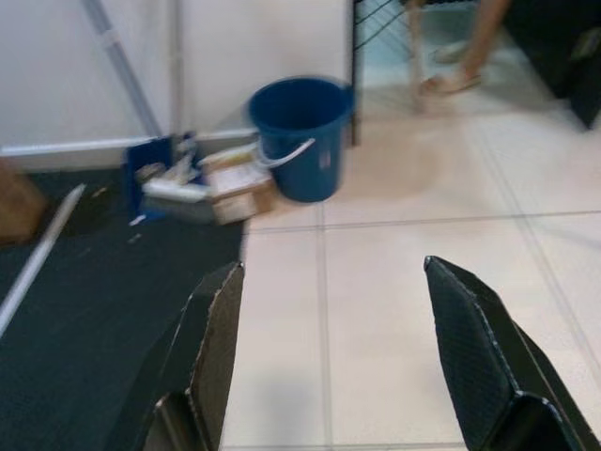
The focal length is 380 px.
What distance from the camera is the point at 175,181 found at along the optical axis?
1100 mm

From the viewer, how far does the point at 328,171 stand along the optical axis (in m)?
1.04

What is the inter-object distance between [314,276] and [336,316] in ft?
0.38

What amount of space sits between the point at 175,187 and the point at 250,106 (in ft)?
1.00

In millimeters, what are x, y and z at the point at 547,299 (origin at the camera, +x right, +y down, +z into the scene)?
(546, 166, 856)

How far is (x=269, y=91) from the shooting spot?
1.05 metres

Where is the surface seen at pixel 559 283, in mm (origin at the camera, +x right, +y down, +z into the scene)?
(586, 134, 878)

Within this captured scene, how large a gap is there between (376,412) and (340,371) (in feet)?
0.34

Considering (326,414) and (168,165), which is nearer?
(326,414)

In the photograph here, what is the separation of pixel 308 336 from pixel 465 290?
80.7 cm

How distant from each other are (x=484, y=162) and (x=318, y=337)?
2.432 feet

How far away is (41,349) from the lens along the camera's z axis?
0.87 meters

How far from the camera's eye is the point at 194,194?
103.5 centimetres

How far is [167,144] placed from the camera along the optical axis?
1179 mm

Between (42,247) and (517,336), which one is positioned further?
(42,247)

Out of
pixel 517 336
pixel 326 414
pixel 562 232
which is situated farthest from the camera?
pixel 562 232

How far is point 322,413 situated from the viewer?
0.76 metres

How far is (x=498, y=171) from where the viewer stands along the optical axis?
112.7cm

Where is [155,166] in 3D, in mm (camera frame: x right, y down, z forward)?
(-462, -181, 1192)

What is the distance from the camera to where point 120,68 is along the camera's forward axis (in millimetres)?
1017

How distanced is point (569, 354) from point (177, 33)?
1.16 m

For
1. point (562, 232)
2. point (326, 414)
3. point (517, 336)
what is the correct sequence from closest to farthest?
point (517, 336) → point (326, 414) → point (562, 232)
